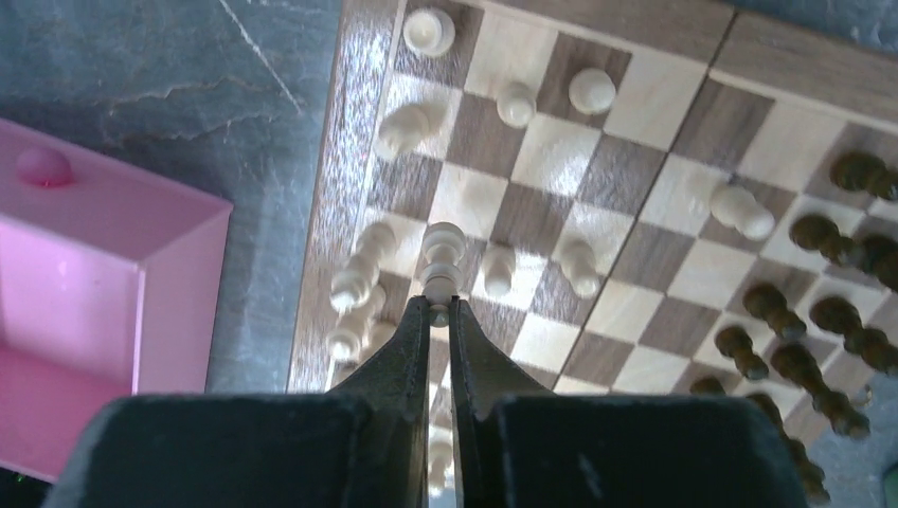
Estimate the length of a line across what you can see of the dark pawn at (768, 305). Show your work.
Physical span ≈ 2.8 cm
Edges: (751, 288), (799, 337)
Span in the image = √((799 − 751)² + (337 − 288)²) = 69 px
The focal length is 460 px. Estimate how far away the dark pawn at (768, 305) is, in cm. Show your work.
Distance = focal length × physical span ÷ span in the image = 460 × 2.8 ÷ 69 = 18.7 cm
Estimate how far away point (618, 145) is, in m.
0.188
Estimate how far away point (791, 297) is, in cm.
21.0
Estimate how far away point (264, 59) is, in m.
0.214
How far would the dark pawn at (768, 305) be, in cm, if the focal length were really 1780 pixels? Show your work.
Distance = focal length × physical span ÷ span in the image = 1780 × 2.8 ÷ 69 = 72.2 cm
